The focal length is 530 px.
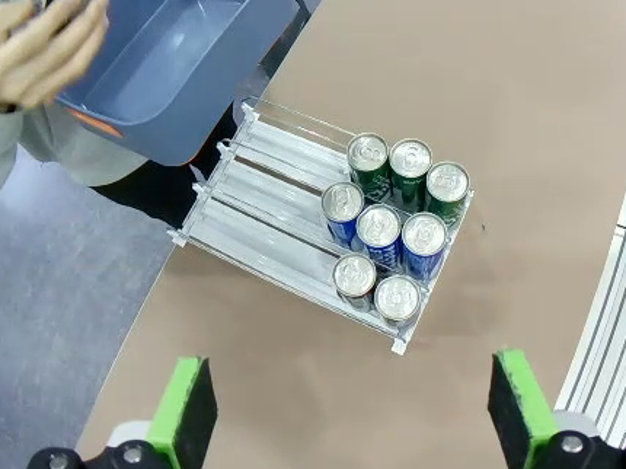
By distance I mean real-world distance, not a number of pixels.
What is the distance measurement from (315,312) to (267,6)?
1.331 feet

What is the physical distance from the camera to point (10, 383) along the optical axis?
1728 millimetres

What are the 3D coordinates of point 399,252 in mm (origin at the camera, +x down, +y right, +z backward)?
(23, 107, -645)

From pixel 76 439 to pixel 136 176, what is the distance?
1.223 m

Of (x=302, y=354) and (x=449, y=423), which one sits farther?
(x=302, y=354)

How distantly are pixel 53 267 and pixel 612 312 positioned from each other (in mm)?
1834

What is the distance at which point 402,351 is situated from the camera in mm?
682

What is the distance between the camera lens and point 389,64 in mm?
818

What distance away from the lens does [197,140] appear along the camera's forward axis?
55.2 centimetres

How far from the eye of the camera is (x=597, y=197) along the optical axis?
69.6 centimetres

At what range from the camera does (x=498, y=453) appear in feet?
2.046

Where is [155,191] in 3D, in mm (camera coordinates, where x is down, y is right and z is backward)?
(-78, -300, -961)

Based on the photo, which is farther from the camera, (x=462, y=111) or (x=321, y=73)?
(x=321, y=73)

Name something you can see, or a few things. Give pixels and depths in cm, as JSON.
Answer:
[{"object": "empty blue tub", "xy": [176, 37], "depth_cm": 62.7}]

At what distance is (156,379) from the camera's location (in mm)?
734

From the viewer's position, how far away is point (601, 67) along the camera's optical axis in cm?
75.3

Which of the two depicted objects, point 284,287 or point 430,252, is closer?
point 430,252

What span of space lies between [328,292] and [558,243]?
0.334m
